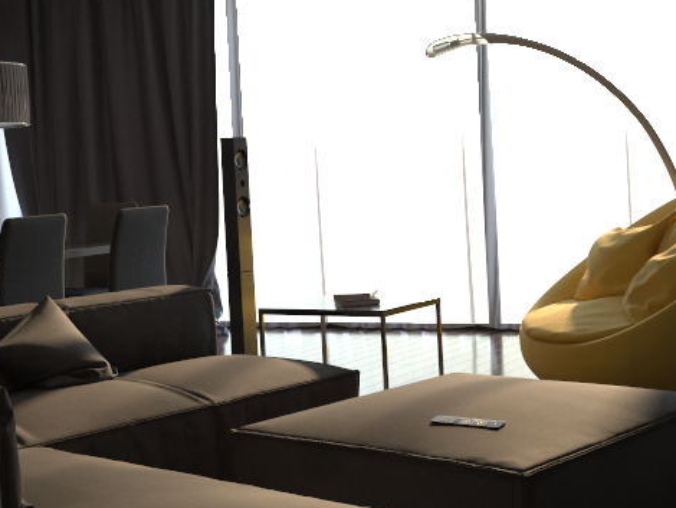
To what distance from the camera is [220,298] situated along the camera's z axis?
910 centimetres

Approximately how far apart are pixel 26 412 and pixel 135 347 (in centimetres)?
97

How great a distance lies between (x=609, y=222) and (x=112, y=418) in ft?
15.0

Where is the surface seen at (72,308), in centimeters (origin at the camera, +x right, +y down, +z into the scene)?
(-96, 20, 474)

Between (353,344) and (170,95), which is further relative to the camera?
(170,95)

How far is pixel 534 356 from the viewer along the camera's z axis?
18.2 feet

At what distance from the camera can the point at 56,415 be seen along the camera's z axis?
3.89 metres

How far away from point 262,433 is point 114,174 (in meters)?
5.98

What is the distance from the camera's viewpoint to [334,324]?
28.7ft

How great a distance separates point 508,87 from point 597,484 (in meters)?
5.11

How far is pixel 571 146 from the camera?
310 inches

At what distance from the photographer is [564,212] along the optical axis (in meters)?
7.87

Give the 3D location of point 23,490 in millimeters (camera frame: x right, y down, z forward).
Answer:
(-659, 495, 2767)

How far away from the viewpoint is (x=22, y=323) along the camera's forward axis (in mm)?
4445

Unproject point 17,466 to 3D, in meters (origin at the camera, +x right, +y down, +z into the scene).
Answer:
(-0.66, 0.44, 2.70)

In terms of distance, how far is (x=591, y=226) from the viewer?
25.7 ft

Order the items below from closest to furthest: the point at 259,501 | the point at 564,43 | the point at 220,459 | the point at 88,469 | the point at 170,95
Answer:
1. the point at 259,501
2. the point at 88,469
3. the point at 220,459
4. the point at 564,43
5. the point at 170,95

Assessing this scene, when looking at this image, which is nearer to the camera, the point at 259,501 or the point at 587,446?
the point at 259,501

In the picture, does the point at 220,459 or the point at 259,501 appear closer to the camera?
the point at 259,501

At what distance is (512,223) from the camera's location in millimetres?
8114

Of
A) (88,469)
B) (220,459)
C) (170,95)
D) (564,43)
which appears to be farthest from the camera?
(170,95)

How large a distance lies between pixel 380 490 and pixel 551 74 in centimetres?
498

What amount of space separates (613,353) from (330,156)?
399 cm
